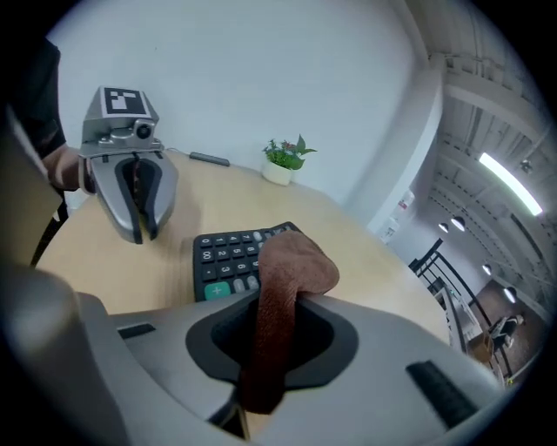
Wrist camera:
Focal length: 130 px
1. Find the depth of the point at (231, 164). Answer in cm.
55.6 cm.
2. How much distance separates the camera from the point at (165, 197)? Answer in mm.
101 mm.
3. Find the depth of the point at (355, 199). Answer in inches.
47.6 in.
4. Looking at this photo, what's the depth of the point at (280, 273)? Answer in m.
0.092 m.
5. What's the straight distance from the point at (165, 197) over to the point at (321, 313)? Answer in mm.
155 mm.
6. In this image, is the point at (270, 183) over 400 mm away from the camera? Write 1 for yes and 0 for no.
1
